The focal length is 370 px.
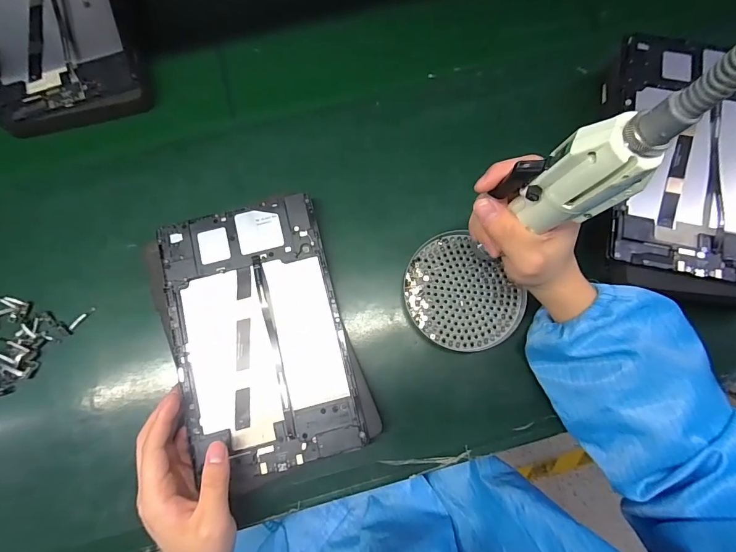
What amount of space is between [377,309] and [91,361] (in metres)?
0.284

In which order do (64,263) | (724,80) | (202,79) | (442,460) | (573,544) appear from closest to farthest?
(724,80)
(573,544)
(442,460)
(64,263)
(202,79)

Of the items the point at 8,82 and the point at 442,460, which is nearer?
the point at 442,460

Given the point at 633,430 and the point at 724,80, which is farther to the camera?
the point at 633,430

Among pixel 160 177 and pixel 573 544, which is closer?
pixel 573 544

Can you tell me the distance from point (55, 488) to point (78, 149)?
34.0 cm

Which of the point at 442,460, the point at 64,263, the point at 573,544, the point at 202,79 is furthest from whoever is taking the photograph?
the point at 202,79

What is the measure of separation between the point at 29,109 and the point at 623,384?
24.48 inches

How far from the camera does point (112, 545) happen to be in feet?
1.092

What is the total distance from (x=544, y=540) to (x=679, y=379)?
0.162 m

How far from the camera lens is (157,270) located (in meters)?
0.354

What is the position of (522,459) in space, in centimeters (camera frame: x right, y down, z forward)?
(42.6, 50.8, 103.8)

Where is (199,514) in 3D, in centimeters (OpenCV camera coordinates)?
(-12.5, 17.7, 27.9)

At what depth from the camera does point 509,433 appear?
350 mm

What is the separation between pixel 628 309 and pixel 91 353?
0.477 meters

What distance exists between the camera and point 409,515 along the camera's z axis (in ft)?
1.384

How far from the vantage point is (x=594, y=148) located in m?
0.183

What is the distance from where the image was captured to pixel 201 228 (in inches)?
14.34

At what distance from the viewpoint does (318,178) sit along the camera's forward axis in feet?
1.342

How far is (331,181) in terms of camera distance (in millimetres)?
409

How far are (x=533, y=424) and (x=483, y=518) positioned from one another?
112 millimetres

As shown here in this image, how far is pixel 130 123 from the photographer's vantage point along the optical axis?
16.35 inches

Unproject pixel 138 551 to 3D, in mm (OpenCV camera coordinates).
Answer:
(-202, 242, 329)
